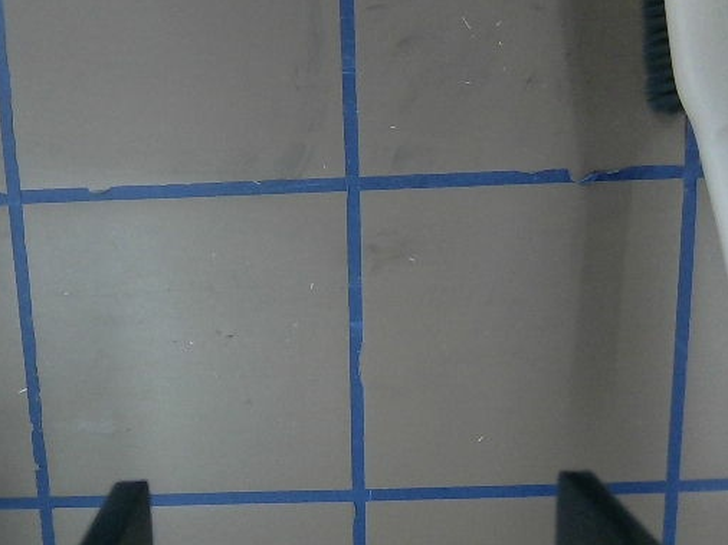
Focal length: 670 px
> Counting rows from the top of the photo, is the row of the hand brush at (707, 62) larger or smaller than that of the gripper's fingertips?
smaller
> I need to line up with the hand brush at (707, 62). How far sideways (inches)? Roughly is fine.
9 in to the right
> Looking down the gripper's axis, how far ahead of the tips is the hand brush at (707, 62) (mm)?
261 mm
